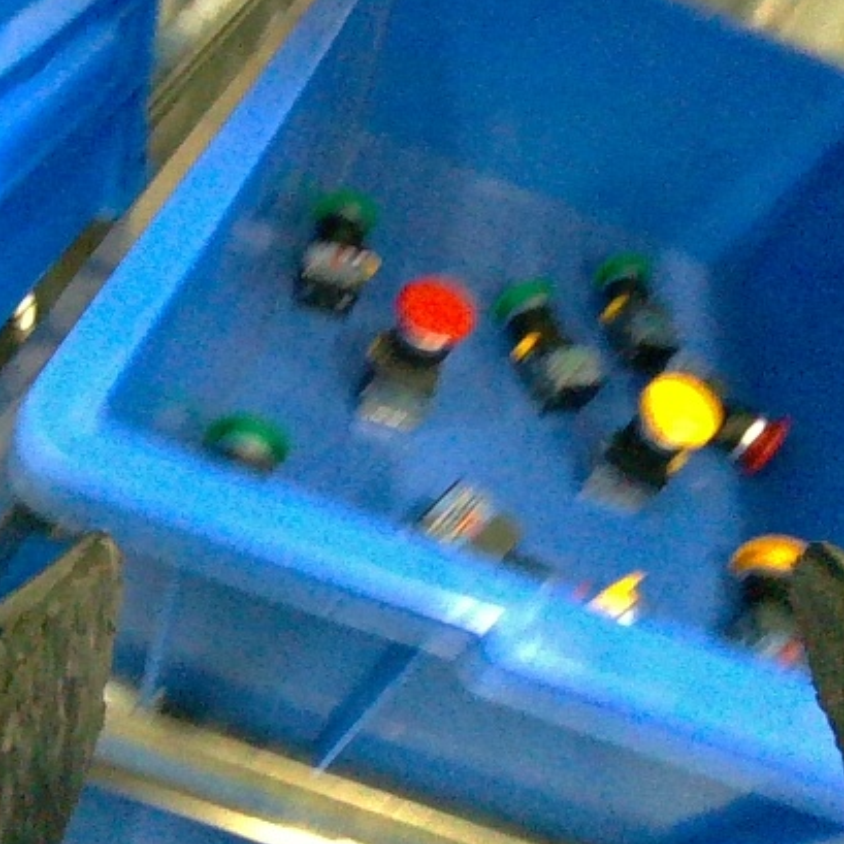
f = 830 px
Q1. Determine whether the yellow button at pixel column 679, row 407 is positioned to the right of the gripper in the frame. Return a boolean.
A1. True

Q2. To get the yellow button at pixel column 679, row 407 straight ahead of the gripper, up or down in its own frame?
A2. It's down in the gripper's frame.

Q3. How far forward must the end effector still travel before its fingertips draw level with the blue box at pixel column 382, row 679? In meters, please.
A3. Still 0.078 meters.

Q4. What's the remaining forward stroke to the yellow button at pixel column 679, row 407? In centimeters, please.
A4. Approximately 26.5 centimeters.

